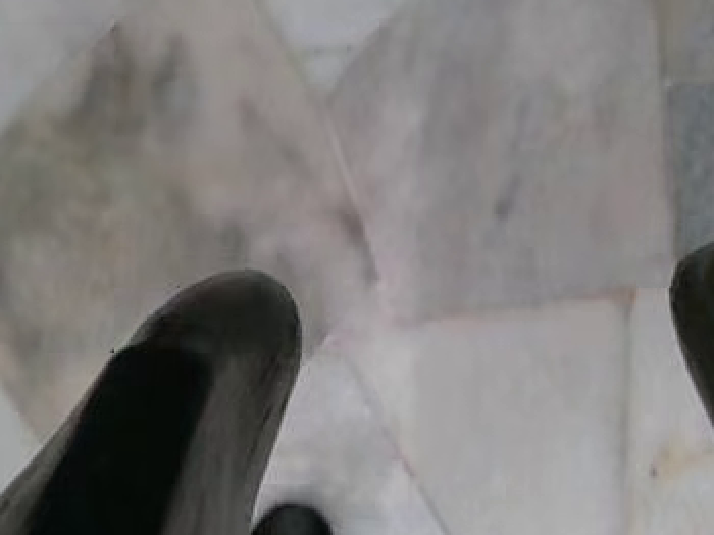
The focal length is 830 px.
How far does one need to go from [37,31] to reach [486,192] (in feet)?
1.307

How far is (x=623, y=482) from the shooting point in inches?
25.01

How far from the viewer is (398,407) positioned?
0.648 meters

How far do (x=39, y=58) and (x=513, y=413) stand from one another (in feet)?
1.596

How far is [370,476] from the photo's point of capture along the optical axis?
638 millimetres

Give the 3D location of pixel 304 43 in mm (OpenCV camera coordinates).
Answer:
(-43, -186, 707)

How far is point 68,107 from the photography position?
698mm

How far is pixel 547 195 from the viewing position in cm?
67.9

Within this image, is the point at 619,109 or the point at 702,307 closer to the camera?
the point at 702,307

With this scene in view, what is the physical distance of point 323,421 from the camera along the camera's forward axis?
2.120 feet

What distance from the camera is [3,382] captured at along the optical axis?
0.652 meters

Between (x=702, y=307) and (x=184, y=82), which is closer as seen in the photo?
(x=702, y=307)

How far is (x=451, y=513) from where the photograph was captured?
633mm

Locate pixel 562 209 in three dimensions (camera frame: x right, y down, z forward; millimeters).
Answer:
(167, -47, 677)

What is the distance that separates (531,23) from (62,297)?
1.466 ft

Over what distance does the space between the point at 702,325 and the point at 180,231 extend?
2.007 feet

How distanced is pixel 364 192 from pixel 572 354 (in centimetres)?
21.1

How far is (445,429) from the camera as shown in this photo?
2.115 feet

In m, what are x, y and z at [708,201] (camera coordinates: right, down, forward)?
(0.289, -0.054, 0.676)

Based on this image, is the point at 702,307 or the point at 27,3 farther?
the point at 27,3

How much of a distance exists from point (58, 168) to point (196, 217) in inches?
4.78
